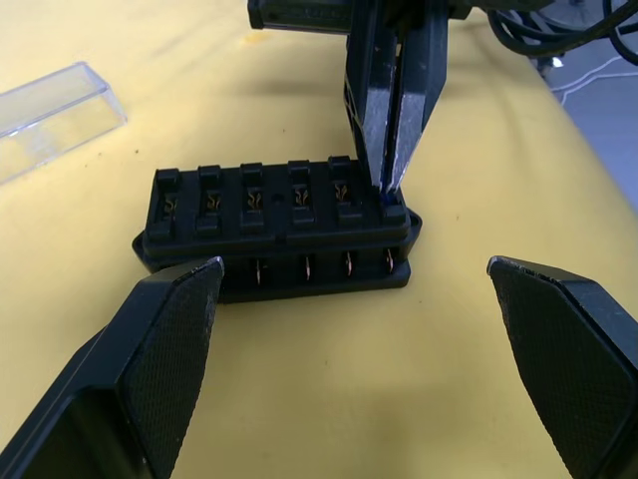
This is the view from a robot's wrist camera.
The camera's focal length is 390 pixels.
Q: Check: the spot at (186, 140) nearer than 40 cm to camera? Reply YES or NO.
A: YES.
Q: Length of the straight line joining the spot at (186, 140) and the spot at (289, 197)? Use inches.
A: About 3.2 in.
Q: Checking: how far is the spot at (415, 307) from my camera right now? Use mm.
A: About 137 mm.
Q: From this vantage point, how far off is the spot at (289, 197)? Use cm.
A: About 13.7 cm.
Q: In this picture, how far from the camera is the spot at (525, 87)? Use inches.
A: About 8.3 in.
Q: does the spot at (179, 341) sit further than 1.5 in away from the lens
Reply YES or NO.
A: YES.
